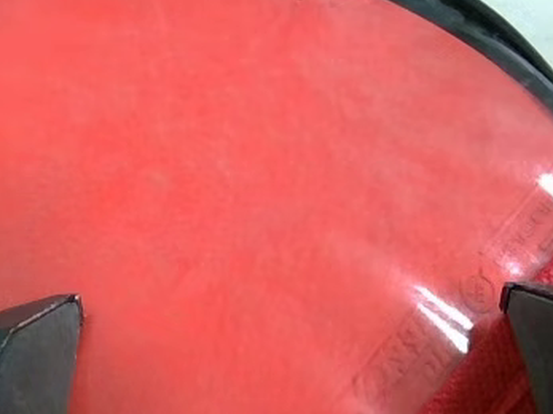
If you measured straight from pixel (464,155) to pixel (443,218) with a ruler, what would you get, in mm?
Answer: 18 mm
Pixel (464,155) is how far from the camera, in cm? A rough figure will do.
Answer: 14 cm
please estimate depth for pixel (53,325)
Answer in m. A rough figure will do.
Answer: 0.09 m
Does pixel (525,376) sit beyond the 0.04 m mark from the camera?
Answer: yes
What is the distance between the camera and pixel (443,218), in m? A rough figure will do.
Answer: 0.13 m
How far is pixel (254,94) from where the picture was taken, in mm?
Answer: 140 mm
